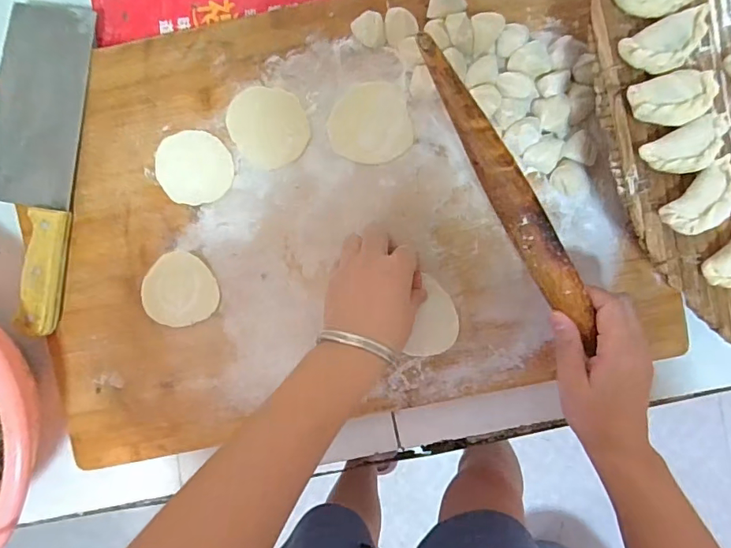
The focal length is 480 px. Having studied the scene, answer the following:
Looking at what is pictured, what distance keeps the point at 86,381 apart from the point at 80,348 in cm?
3.0

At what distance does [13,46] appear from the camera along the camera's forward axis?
434 millimetres

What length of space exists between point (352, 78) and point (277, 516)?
34.6 centimetres

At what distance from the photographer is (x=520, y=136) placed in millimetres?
399

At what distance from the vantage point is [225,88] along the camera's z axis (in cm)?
42.4

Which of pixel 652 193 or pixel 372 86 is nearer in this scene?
pixel 652 193

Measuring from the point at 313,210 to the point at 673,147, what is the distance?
277mm

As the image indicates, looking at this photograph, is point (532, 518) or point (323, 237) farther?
point (532, 518)

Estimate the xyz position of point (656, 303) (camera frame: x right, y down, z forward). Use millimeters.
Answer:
(260, 26, 412)

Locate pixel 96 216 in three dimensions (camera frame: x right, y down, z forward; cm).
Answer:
(-23.8, -5.1, 43.5)

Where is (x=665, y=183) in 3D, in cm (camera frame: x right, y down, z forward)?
(20.3, -6.1, 31.2)

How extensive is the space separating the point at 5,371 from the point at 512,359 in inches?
16.12

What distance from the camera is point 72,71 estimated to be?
1.412 ft

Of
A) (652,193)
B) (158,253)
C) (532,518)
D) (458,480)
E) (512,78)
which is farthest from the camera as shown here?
(532,518)

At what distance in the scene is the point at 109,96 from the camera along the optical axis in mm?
430

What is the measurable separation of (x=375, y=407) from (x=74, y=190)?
0.329m

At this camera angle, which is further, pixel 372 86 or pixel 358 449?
pixel 358 449

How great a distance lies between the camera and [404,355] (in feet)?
1.401

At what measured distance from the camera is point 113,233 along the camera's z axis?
435mm

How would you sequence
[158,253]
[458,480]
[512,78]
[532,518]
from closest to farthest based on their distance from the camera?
[512,78] → [158,253] → [458,480] → [532,518]

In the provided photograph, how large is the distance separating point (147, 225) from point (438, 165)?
0.265 metres

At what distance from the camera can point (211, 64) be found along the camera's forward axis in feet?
1.390

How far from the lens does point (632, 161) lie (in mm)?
313
